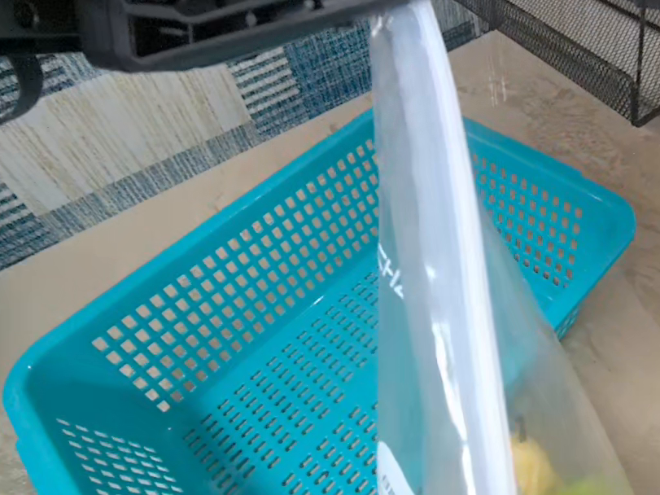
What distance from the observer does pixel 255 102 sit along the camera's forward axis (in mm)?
760

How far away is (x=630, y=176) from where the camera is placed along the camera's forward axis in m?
0.49

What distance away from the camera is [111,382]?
1.458ft

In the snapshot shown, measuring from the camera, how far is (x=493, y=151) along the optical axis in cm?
42.2

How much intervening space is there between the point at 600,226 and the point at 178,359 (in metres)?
0.33

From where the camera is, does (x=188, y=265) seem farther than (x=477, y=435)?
Yes

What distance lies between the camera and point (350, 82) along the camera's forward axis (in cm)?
79.1

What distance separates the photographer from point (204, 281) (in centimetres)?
46.0

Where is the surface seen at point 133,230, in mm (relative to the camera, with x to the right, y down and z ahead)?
(-192, -15, 670)

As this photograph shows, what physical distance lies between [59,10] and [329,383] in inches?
13.21

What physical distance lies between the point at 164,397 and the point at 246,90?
402 mm

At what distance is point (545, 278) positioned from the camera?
0.43m

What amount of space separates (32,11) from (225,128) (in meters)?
0.61

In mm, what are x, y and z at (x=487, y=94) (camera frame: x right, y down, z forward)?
(192, -176, 653)

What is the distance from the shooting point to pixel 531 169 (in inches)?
15.54

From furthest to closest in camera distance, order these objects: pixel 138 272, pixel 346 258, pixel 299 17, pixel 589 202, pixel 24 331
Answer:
pixel 24 331, pixel 346 258, pixel 138 272, pixel 589 202, pixel 299 17

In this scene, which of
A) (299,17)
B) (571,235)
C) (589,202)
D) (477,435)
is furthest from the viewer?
(571,235)

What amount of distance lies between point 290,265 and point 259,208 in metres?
0.06

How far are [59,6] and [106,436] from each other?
321 mm

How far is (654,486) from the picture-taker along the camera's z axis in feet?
1.03

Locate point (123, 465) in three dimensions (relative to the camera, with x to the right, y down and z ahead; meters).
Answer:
(-0.122, 0.130, 0.400)

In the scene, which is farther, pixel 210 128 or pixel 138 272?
pixel 210 128

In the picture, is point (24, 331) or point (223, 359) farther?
point (24, 331)
